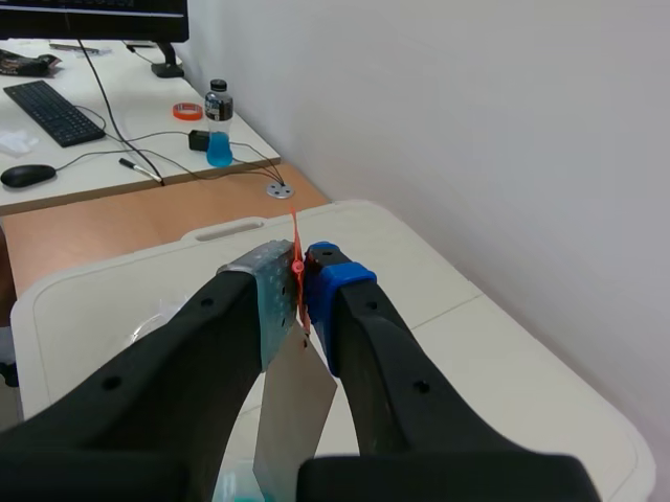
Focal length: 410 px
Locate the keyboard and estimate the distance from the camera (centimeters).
(56,111), 115 cm
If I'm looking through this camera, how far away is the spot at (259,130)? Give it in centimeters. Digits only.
129
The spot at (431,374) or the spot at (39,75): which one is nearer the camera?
spot at (431,374)
